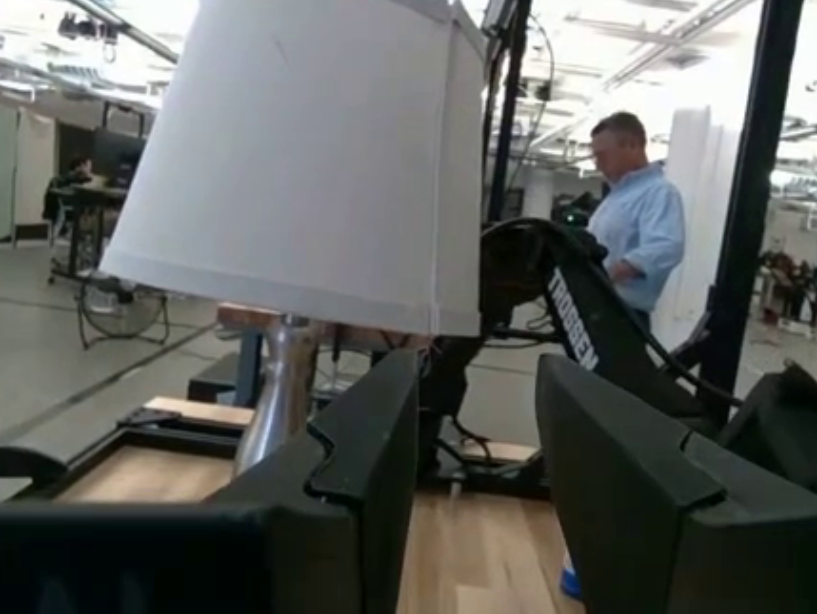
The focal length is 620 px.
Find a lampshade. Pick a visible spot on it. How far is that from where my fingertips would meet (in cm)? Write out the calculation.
Where the fingertips would meet: pixel (490, 384), depth ≈ 11.0 cm
Lampshade: pixel (303, 138), depth ≈ 33.3 cm
Forward = object depth − fingertip depth = 33.3 − 11.0 = 22.3 cm
Right of the fingertips ≈ -8.0 cm
Down from the fingertips ≈ -9.3 cm
Distance = √(forward² + right² + down²) = √(22.3² + (-8.0)² + (-9.3)²) = 25.5 cm
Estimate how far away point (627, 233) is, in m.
2.152
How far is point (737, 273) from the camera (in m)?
0.752
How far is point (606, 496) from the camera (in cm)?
7.7
